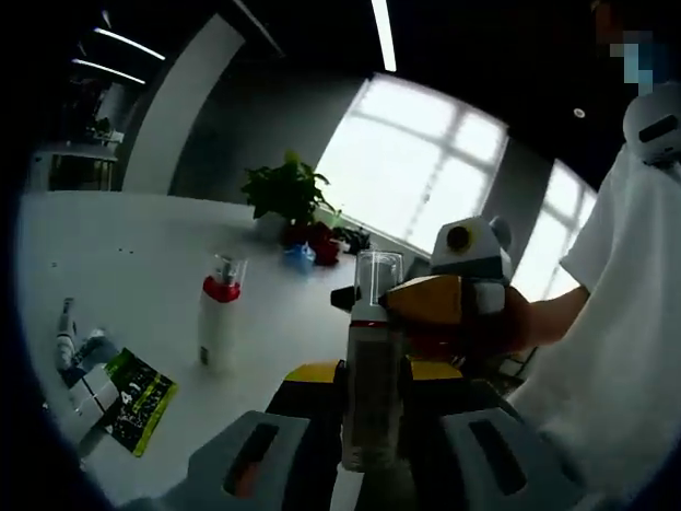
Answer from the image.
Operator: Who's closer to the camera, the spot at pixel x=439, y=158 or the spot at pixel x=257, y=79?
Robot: The spot at pixel x=439, y=158.
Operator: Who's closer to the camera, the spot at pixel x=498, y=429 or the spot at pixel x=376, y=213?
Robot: The spot at pixel x=498, y=429.
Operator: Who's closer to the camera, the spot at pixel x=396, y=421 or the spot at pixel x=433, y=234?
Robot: The spot at pixel x=396, y=421.
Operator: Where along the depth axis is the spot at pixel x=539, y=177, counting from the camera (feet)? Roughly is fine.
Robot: 5 feet.
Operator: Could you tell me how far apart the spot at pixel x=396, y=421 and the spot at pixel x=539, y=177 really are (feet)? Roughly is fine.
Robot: 9 feet.
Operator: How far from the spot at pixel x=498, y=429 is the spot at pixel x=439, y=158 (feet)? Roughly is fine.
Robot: 8 feet.
